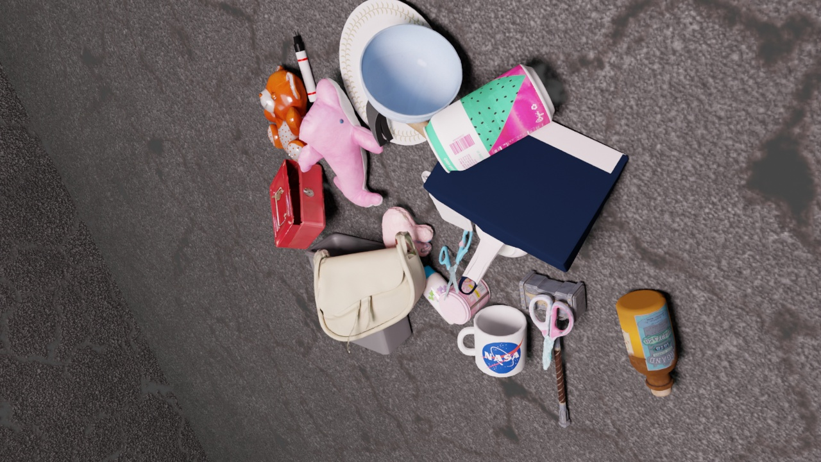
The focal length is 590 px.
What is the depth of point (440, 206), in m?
0.97
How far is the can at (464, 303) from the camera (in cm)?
106.7
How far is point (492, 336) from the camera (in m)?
1.00
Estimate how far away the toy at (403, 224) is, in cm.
111.6
